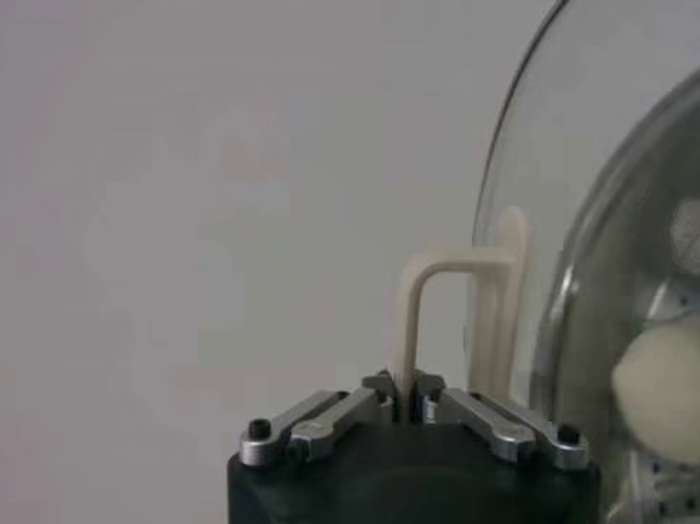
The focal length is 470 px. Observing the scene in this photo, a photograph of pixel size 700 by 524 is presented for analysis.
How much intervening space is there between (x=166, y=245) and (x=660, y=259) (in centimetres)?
41.9

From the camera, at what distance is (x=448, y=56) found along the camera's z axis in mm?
433

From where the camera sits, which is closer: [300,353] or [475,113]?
[475,113]

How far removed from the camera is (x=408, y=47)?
43.2 cm

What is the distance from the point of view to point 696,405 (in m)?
0.205

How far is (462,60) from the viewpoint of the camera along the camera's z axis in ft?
1.421

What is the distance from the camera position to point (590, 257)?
27.1 centimetres

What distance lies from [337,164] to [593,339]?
0.278 m

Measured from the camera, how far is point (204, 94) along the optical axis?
447mm

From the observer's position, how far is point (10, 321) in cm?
49.4

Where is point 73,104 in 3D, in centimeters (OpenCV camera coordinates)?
(-25.9, -14.8, 45.6)

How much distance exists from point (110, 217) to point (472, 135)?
1.178 ft

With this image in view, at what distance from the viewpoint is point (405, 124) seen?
0.446 meters

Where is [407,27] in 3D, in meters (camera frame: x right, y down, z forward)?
(0.053, -0.216, 0.428)

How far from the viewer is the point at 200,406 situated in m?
0.509

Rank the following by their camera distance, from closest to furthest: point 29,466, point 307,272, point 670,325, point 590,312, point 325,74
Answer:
point 670,325
point 590,312
point 325,74
point 307,272
point 29,466

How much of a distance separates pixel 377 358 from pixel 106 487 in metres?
0.338

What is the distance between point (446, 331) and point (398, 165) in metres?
0.179

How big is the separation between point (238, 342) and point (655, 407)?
1.245ft

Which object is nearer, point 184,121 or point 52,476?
point 184,121

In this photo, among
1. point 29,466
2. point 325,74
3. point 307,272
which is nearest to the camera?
point 325,74

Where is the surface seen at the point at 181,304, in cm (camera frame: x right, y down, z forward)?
(-16.9, 4.2, 48.5)
